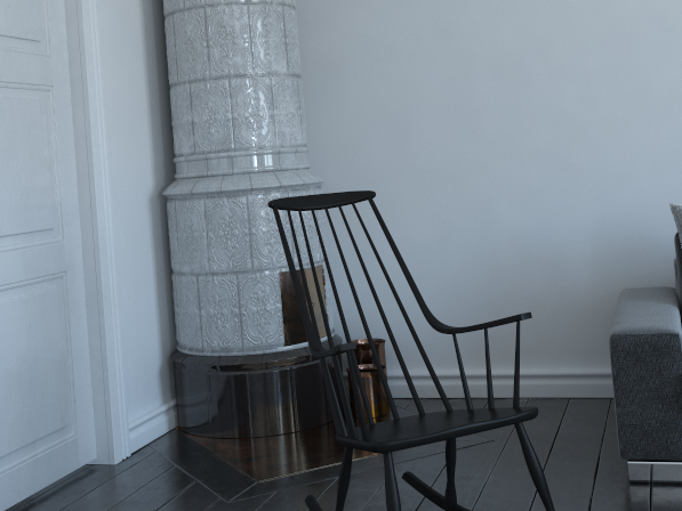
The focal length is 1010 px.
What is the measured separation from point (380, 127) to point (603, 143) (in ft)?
3.28

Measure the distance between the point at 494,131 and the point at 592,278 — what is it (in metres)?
0.77

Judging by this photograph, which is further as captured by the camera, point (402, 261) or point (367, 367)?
point (367, 367)

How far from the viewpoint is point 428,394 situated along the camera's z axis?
4.72m

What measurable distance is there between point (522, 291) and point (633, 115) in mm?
911

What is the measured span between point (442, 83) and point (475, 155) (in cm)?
36

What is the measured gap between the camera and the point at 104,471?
396 cm

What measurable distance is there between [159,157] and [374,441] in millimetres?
2284

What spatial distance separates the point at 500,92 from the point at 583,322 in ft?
3.50

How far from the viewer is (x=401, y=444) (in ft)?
8.57

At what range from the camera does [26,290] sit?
365cm

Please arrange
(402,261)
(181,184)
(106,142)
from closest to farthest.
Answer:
1. (402,261)
2. (106,142)
3. (181,184)

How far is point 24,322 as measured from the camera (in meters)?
3.62

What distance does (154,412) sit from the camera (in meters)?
4.37

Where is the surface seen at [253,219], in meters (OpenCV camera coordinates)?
(-0.37, -0.15, 4.22)

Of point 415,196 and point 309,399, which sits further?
point 415,196

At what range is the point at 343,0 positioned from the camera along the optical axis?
4.66m

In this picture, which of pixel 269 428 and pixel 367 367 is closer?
pixel 269 428

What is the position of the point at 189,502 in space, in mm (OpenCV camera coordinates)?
(-515, 825, 3522)

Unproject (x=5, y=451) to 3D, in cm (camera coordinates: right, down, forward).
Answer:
(-114, 66, 351)

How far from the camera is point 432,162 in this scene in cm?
462

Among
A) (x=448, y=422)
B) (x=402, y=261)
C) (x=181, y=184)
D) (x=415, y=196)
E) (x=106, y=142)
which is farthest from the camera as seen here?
(x=415, y=196)

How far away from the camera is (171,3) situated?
4296 millimetres
